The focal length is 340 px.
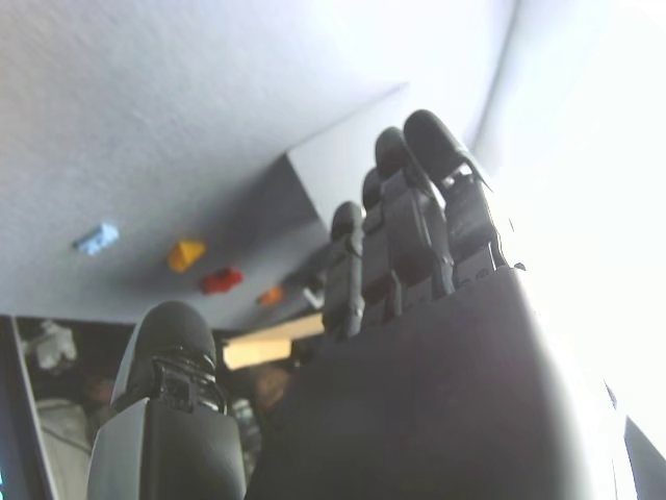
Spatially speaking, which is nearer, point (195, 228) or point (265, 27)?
point (265, 27)

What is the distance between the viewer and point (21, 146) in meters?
0.212

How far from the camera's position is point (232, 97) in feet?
0.836

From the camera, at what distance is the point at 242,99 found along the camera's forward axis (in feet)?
0.857

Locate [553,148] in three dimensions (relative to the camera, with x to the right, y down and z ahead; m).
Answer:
(0.237, -0.142, 0.413)

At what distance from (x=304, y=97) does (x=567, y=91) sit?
0.269 metres

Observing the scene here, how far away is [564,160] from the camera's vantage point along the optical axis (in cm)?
41.2

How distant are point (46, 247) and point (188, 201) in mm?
127

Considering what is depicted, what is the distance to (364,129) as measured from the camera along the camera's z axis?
0.327m

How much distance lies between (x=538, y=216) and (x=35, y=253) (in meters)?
0.599

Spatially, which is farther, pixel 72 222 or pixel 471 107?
pixel 471 107

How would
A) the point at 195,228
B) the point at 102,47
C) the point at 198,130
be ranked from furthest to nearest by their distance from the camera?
the point at 195,228
the point at 198,130
the point at 102,47

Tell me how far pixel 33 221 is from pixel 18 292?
4.76 inches

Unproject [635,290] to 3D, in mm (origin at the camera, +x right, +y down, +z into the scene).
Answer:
(369, 32, 449)

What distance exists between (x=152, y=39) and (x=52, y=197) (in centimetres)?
15.2

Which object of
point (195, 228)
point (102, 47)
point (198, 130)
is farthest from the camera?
point (195, 228)

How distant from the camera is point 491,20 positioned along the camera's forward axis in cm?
31.9

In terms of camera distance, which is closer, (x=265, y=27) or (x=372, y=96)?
(x=265, y=27)

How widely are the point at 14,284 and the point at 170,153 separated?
21.6 cm

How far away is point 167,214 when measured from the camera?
340 millimetres

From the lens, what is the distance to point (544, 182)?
460 millimetres

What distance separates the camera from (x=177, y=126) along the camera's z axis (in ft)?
0.838

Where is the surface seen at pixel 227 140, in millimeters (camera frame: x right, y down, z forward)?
(-109, -106, 289)
